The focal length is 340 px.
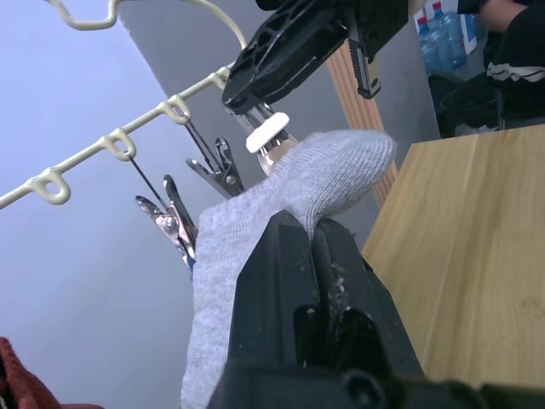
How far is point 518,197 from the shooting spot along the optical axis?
384 mm

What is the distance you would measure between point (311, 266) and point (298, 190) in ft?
0.105

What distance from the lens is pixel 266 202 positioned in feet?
0.417

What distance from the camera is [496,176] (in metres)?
0.423

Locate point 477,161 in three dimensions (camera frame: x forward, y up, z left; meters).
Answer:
(0.465, 0.062, -0.286)

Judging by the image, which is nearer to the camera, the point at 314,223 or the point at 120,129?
the point at 314,223

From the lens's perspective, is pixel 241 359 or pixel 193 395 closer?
pixel 241 359

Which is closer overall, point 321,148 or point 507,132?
point 321,148

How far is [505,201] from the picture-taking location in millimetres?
390

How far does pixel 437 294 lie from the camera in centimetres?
36.1

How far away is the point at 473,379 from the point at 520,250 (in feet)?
0.470

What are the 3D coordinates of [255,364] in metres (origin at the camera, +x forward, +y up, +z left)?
(0.056, -0.027, 0.003)

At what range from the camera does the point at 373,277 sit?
73 millimetres

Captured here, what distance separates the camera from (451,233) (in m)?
0.405

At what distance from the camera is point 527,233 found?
35.1cm

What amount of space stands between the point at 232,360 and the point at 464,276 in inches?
14.54
